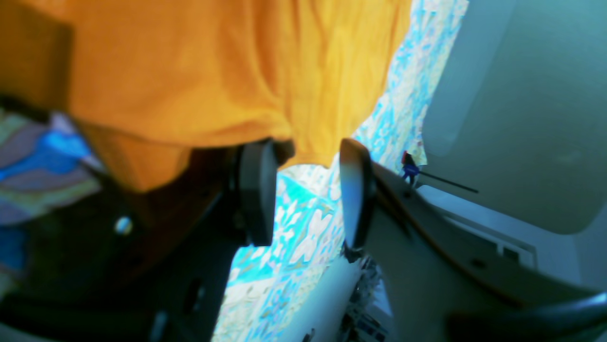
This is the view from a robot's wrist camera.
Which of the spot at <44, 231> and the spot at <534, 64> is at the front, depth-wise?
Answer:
The spot at <44, 231>
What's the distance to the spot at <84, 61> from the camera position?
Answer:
Approximately 0.07 metres
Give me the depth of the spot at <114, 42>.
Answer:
Approximately 0.07 metres
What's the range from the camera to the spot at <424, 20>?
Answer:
Approximately 0.35 metres
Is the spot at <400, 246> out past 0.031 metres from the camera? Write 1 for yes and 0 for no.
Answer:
1
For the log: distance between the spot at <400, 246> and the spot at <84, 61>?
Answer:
Approximately 0.10 metres
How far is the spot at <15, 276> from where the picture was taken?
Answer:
Approximately 0.08 metres
